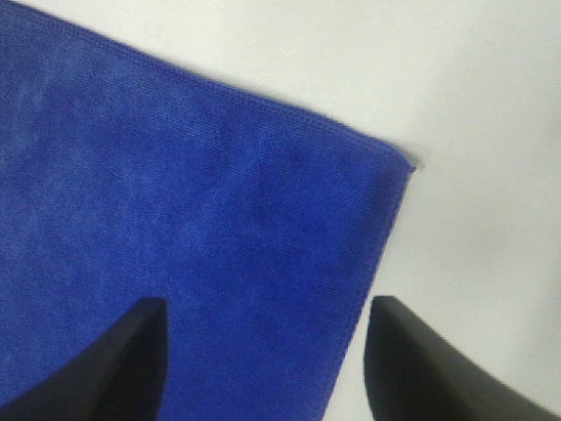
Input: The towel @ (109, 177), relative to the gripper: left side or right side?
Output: left
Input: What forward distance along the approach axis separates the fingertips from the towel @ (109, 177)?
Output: 14.5 cm
